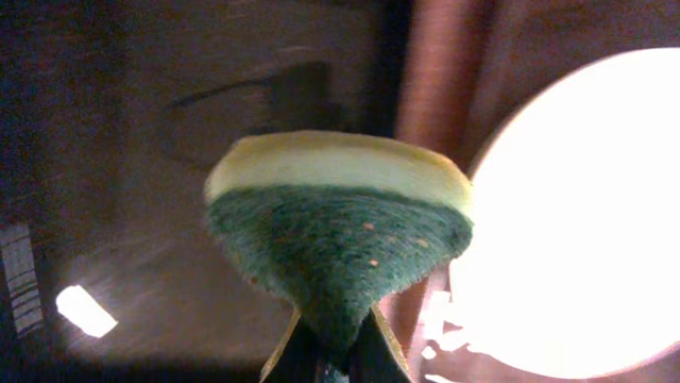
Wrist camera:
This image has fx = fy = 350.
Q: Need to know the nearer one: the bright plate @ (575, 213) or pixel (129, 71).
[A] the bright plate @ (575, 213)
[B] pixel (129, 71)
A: [B] pixel (129, 71)
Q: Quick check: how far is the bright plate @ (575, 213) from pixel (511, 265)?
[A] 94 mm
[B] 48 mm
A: [B] 48 mm
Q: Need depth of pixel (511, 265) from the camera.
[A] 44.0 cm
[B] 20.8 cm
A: [B] 20.8 cm
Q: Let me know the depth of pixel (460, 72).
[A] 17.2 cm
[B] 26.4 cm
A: [A] 17.2 cm
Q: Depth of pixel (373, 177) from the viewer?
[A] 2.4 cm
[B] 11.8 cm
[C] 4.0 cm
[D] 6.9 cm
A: [D] 6.9 cm
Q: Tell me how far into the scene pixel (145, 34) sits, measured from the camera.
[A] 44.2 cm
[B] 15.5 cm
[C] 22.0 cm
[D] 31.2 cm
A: [B] 15.5 cm
